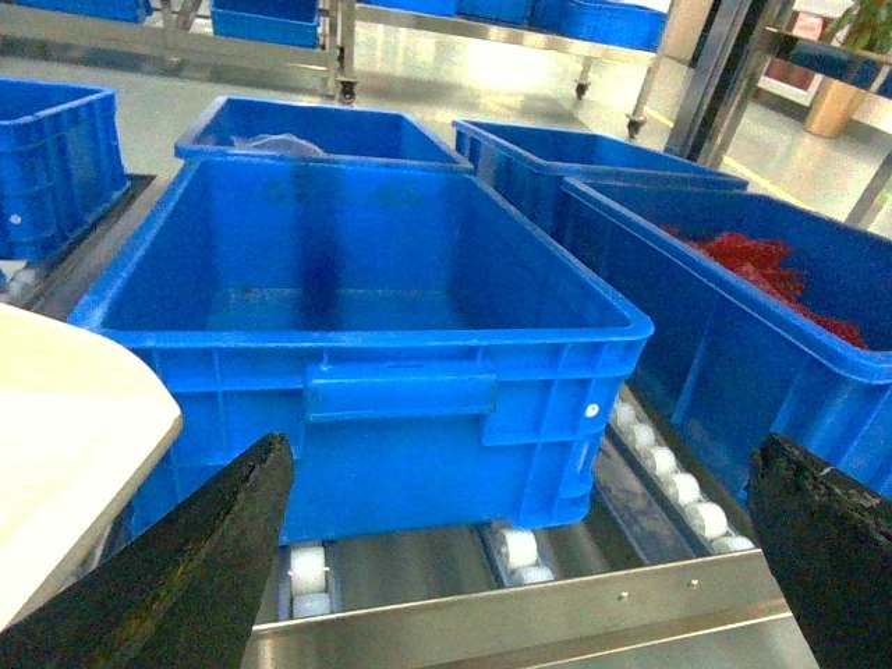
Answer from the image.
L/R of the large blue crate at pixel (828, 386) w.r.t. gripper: right
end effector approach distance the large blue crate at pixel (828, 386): 9.8in
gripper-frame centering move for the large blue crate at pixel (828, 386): 9.7in right, then 5.9in down
